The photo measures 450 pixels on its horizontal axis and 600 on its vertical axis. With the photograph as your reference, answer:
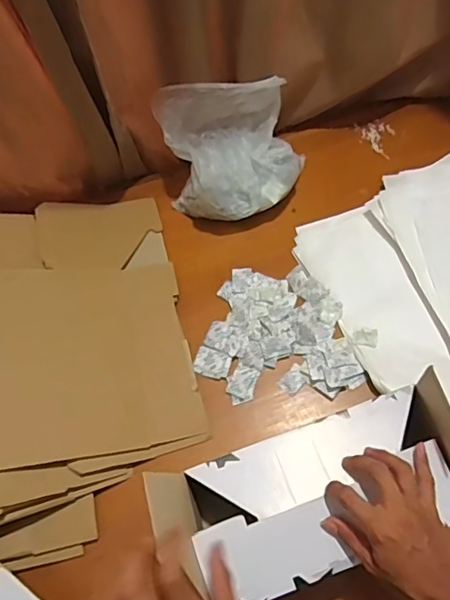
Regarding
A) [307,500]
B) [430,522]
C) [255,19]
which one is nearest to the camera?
[430,522]

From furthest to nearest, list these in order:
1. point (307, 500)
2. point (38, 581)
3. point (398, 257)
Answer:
1. point (398, 257)
2. point (38, 581)
3. point (307, 500)

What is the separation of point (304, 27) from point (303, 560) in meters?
0.704

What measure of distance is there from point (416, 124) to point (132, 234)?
0.529 meters

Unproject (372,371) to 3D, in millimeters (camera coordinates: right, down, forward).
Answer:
(198, 96, 710)

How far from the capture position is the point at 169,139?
0.797m

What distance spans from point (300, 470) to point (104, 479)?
260 millimetres

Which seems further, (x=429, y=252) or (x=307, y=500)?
(x=429, y=252)

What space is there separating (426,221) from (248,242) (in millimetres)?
270

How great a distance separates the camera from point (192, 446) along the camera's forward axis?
703mm

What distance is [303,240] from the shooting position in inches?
32.66

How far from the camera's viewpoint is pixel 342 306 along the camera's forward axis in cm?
76.7

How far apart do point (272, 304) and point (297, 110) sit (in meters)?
0.358

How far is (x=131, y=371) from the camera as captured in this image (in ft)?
2.433

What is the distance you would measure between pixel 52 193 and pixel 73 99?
0.213 m

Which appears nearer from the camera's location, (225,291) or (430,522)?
(430,522)

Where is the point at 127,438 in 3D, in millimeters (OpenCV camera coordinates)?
(-128, 183, 699)

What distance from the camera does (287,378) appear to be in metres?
0.731

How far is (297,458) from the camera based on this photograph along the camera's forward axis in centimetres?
58.2

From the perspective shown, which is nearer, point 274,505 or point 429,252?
point 274,505

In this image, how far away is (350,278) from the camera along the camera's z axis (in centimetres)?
79.0

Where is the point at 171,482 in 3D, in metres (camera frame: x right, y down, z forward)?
(-0.055, 0.189, 0.546)

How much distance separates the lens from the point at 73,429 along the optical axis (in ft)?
2.263
